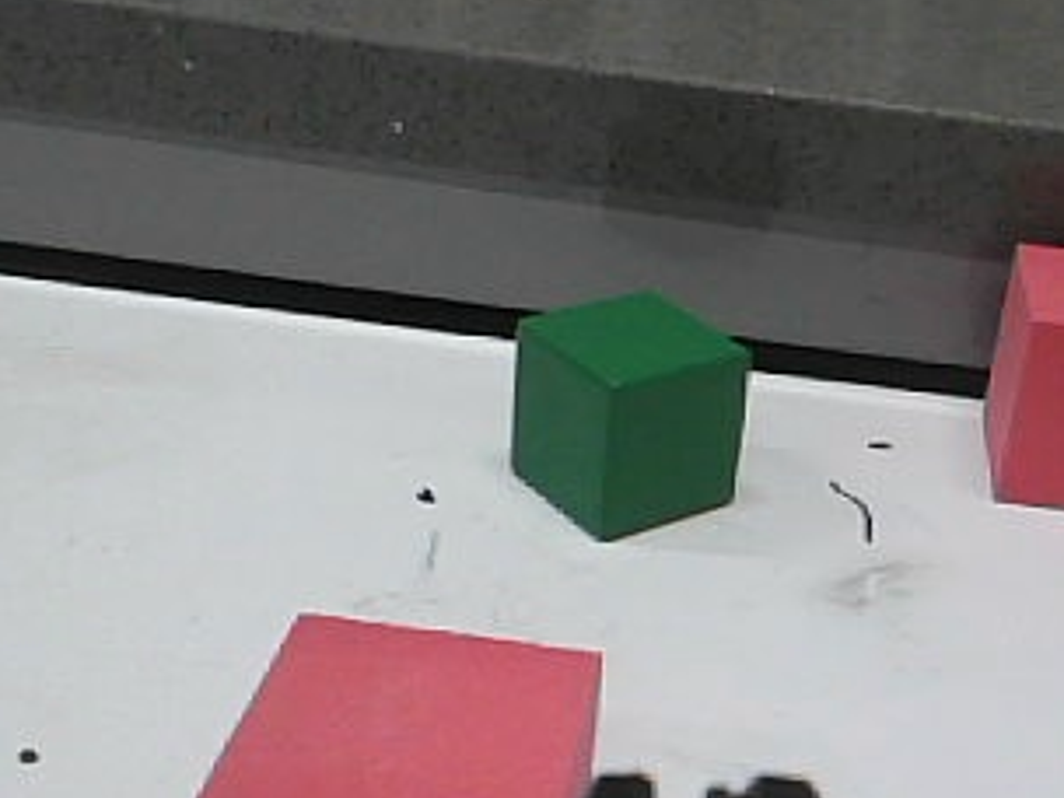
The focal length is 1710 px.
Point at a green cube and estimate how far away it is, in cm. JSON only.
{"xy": [628, 386], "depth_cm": 45.0}
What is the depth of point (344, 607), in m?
0.433
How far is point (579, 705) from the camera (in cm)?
30.6
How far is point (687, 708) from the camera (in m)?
0.411
